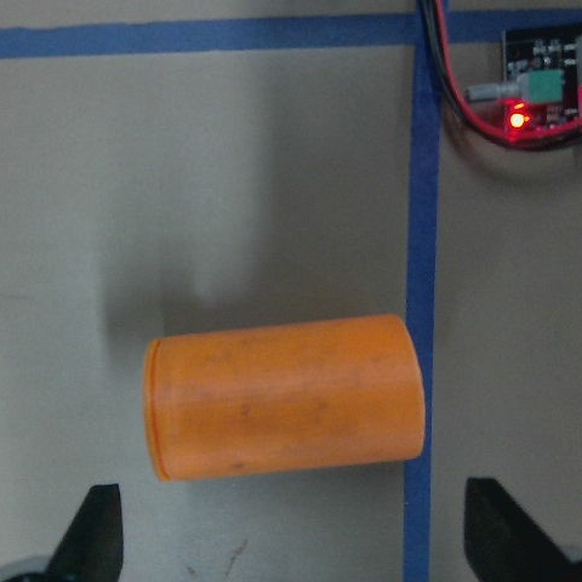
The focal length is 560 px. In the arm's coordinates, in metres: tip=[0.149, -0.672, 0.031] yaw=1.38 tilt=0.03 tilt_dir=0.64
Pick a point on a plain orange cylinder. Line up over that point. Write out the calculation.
Plain orange cylinder: pixel (323, 393)
Going straight down, the gripper lands at: (285, 482)
Offset right in the image ≈ 0.011 m
Offset up in the image ≈ 0.029 m
Image right, in the arm's axes = (cos(yaw), sin(yaw)) = (cos(1.38), sin(1.38)) = (0.190, 0.982)
Image up, in the arm's axes = (-sin(yaw), cos(yaw)) = (-0.982, 0.190)
Move = offset right × image right + offset up × image up = 0.011 × (0.190, 0.982) + 0.029 × (-0.982, 0.190) = (-0.026, 0.016) m
Target = tip + move = (0.149, -0.672) + (-0.026, 0.016) = (0.123, -0.656) m
Distance to move = √((-0.026)² + 0.016²) = 0.031 m
Lined up before the move (within 0.02 m)? 0.031 ≥ 0.02, so no
